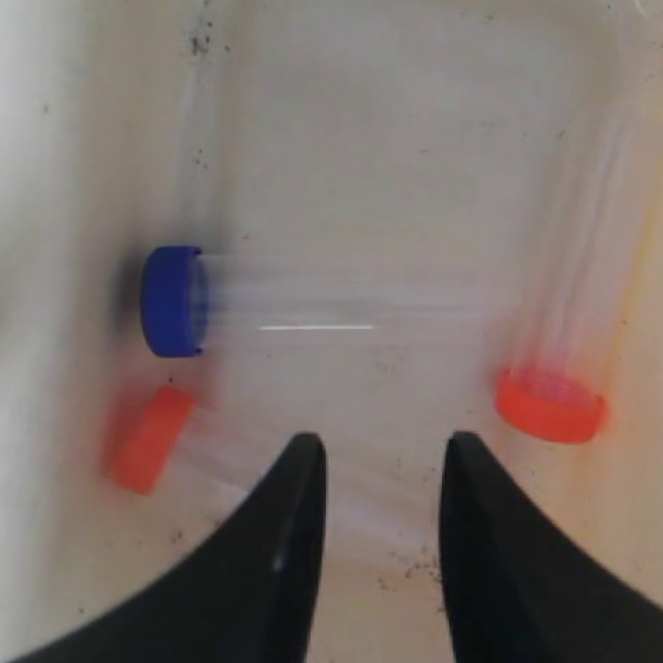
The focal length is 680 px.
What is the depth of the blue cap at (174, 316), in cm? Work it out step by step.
True size ≈ 3.3 cm
Edge pixels: (174, 246), (174, 357)
Apparent size = 357 - 246 = 111 px
Distance from the camera = focal length · true size / apparent size = 680 · 3.3 / 111 = 20.2 cm
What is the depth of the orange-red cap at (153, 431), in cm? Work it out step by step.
True size ≈ 3.4 cm
Edge pixels: (126, 486), (175, 389)
Apparent size = √((175 - 126)² + (486 - 389)²) = 109 px
Distance from the camera = focal length · true size / apparent size = 680 · 3.4 / 109 = 21.2 cm
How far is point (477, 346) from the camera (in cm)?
23.1
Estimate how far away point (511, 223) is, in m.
0.219
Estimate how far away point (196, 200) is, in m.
0.214
